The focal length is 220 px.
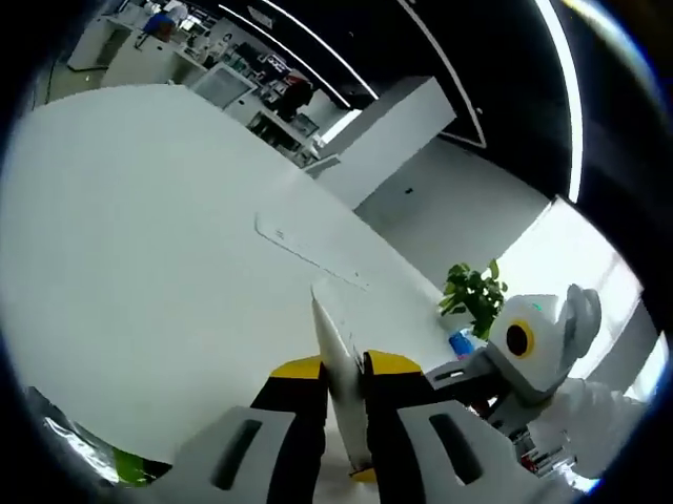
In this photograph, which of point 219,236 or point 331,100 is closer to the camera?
point 219,236

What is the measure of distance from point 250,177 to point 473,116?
320.1 cm

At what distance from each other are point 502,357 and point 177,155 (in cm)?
45.0

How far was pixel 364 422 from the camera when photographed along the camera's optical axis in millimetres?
93

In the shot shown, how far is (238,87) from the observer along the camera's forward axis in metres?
1.116

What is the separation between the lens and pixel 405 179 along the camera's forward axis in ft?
11.632

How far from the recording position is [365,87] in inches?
172.50

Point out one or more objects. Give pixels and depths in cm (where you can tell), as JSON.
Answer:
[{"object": "small green plant", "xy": [473, 295], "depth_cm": 78.6}, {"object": "flush cable hatch", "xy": [305, 248]}, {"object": "tube", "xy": [334, 347]}]

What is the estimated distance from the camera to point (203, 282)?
0.171 m

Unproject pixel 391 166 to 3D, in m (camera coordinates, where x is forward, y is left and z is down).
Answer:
(2.871, -0.706, -1.183)

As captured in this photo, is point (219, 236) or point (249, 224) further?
point (249, 224)

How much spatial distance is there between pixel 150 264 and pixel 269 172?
0.447 meters

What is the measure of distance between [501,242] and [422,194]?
1.439 meters

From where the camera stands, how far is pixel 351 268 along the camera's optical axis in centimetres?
48.2

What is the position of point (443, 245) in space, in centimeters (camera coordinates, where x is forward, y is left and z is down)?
(263.6, -130.7, -8.7)

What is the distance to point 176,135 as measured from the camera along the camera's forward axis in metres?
0.276

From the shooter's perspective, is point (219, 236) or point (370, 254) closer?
point (219, 236)

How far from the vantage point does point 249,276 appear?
22.7 centimetres
